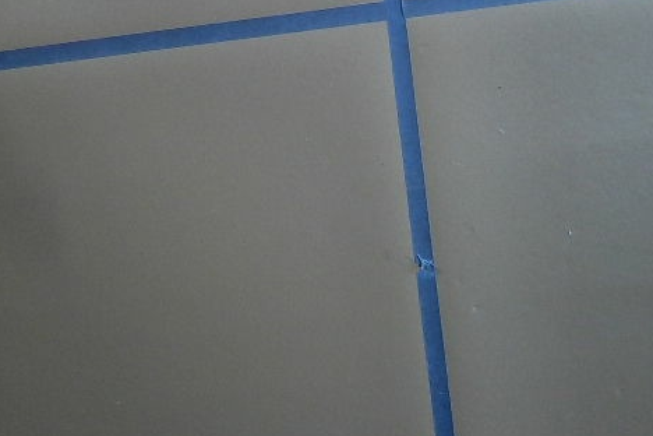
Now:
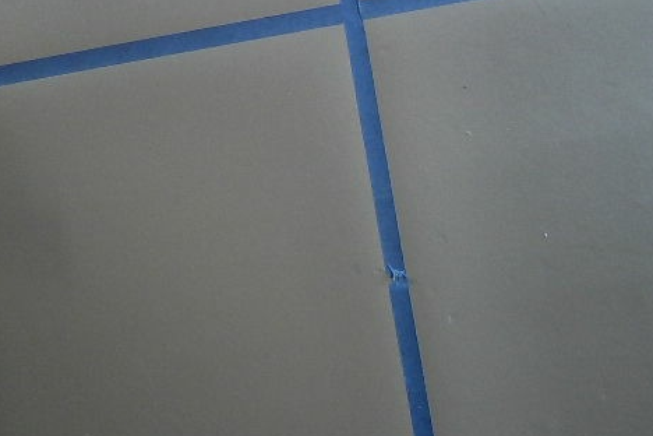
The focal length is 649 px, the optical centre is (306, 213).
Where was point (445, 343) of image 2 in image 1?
[468, 332]
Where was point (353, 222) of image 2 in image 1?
[386, 212]
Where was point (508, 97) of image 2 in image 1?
[540, 99]
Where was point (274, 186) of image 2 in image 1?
[311, 173]
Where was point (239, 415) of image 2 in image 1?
[266, 392]
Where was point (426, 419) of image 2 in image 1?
[446, 405]
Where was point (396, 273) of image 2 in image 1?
[425, 262]
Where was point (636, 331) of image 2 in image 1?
[652, 330]
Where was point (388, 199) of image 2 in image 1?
[420, 191]
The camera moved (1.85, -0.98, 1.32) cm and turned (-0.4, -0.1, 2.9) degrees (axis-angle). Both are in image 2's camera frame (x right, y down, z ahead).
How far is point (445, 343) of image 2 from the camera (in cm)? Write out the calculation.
Match in image 1: (468, 332)
Lens distortion: small
Without the rotation = (468, 332) rotated by (0.4, 0.1, -2.9) degrees = (475, 319)
Shift in x = 475 - 445 = 30 px
Pixels from centre = 475 - 306 = 169 px
Depth = (focal length * move right - pixels from centre * move ahead) / shift = (649 * 1.85 - 169 * 1.32) / 30 = (1200.65 - 223.08) / 30 = 977.57 / 30 = 32.6 cm
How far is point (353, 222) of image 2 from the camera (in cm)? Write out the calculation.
Match in image 1: (386, 212)
Lens distortion: small
Without the rotation = (386, 212) rotated by (0.4, 0.1, -2.9) degrees = (387, 203)
Shift in x = 387 - 353 = 34 px
Pixels from centre = 387 - 306 = 81 px
Depth = (focal length * move right - pixels from centre * move ahead) / shift = (649 * 1.85 - 81 * 1.32) / 34 = (1200.65 - 106.92) / 34 = 1093.73 / 34 = 32.2 cm
